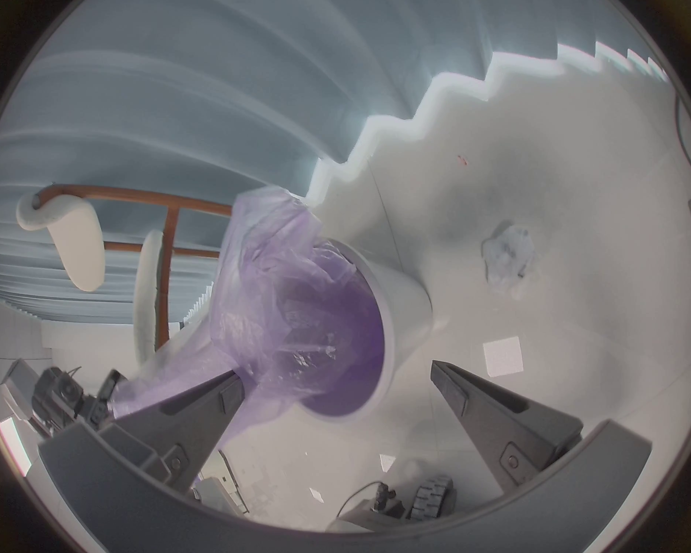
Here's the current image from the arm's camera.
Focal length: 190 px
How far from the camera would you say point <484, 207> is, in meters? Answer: 0.347
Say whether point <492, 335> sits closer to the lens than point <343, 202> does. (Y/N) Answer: Y
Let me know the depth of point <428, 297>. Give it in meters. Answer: 0.407
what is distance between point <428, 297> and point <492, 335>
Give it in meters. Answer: 0.158
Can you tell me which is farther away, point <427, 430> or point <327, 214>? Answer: point <327, 214>
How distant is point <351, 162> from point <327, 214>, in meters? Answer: 0.203
